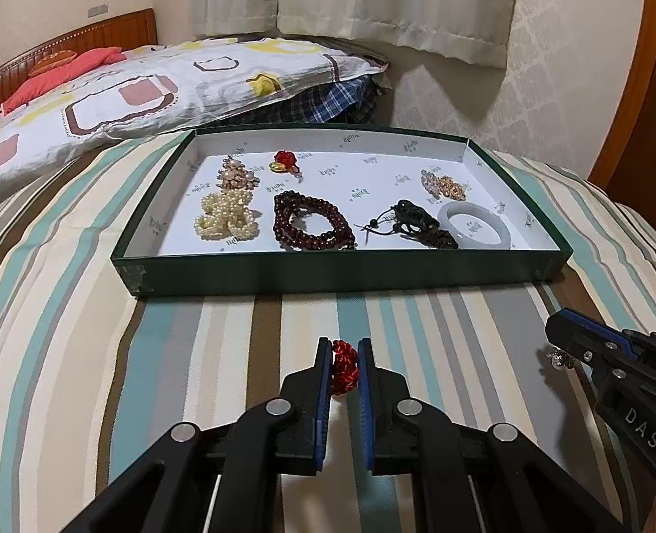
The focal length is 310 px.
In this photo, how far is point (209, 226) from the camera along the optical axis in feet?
0.719

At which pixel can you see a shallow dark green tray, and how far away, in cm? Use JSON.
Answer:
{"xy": [345, 277], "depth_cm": 18.2}

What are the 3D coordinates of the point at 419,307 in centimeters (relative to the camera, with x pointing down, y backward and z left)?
(2.6, -18.8, -5.8)

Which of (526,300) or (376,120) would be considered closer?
(526,300)

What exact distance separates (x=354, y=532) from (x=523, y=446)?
0.092 metres

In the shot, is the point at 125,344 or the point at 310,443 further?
the point at 125,344

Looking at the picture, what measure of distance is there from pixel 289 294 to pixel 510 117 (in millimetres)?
869

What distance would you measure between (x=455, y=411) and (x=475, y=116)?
2.967ft

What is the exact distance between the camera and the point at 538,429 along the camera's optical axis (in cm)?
12.6

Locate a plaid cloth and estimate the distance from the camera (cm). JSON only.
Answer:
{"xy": [334, 100], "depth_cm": 75.9}

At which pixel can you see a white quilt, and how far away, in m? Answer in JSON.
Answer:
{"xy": [145, 95], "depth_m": 0.502}

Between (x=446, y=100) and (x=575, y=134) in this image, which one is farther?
(x=446, y=100)

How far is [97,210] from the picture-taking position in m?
0.242

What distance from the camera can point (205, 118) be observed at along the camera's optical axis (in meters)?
0.557

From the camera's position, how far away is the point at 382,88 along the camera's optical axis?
2.971ft

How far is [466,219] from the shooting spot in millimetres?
261

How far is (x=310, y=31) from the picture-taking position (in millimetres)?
863

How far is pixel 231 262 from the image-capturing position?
0.162 meters

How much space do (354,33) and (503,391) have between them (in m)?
0.980

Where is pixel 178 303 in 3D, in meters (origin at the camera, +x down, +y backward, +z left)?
(0.023, -0.177, 0.094)
